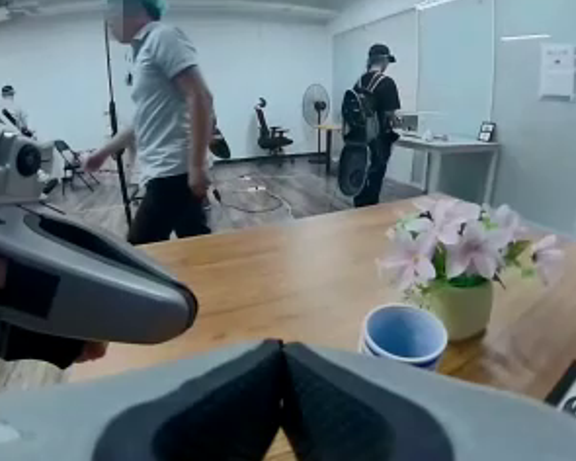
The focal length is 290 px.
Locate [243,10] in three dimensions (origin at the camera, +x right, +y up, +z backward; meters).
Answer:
(-0.776, 3.829, -4.297)

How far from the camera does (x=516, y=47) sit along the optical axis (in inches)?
83.05

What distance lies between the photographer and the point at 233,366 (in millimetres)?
94

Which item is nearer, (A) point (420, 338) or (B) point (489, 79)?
(A) point (420, 338)

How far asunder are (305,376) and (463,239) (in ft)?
0.874

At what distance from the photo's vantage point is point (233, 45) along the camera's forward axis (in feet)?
14.669

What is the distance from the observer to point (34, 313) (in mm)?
89

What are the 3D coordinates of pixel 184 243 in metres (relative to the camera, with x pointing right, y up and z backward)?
(-0.240, -0.032, -0.667)

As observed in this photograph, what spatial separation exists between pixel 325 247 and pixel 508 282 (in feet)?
1.189

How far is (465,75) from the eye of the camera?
8.897 ft

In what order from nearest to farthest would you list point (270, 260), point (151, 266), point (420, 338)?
point (151, 266)
point (420, 338)
point (270, 260)

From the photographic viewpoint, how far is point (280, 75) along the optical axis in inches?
192.63

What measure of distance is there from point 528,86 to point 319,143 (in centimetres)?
378.3

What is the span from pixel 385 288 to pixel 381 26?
4.567 m

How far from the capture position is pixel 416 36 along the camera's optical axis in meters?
3.131

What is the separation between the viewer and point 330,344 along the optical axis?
379mm

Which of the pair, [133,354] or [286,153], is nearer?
[133,354]

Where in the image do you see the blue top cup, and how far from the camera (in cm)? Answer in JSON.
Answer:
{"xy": [403, 335], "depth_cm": 28.9}
